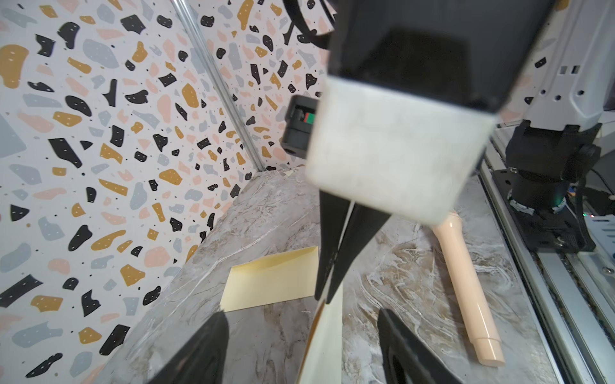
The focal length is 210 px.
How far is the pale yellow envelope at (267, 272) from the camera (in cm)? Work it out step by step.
Physical size ≈ 10.5 cm
Opposite edges: (265, 256), (273, 302)
Apparent size = √((273 − 265)² + (302 − 256)²) = 47 px
Distance = focal length × physical size ÷ apparent size = 210 × 10.5 ÷ 47 = 46.9 cm
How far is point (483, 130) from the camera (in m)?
0.04
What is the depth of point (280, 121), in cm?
79.6
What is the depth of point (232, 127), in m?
0.82
